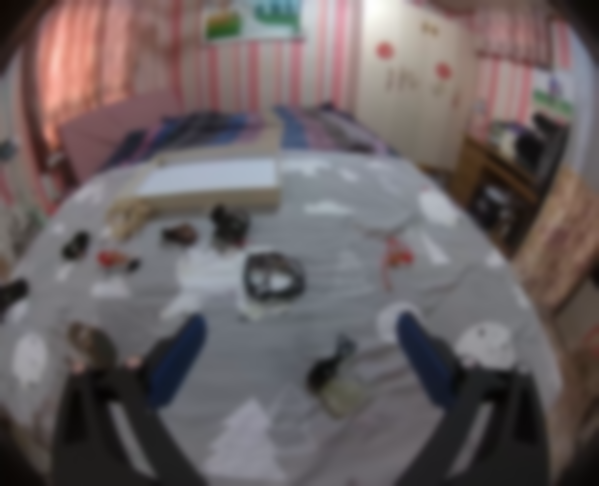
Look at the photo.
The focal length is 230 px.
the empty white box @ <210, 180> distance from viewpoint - 0.445 m
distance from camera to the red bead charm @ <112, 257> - 0.256 m
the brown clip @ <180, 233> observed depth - 0.304 m
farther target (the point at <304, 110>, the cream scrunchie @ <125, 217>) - The point at <304, 110>
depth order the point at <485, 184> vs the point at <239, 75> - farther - The point at <239, 75>
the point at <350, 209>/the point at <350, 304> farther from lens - The point at <350, 209>
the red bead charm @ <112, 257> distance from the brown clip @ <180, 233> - 0.117 m
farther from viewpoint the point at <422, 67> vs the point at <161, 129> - The point at <422, 67>
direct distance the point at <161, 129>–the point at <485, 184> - 3.013 m
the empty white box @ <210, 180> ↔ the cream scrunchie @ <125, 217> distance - 0.195 m
